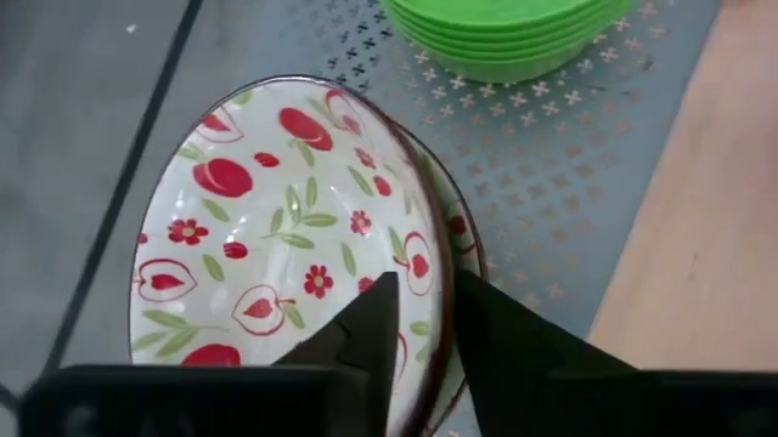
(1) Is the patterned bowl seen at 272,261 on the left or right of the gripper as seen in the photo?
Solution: left
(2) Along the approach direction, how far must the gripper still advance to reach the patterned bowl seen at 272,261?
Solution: 4.5 cm
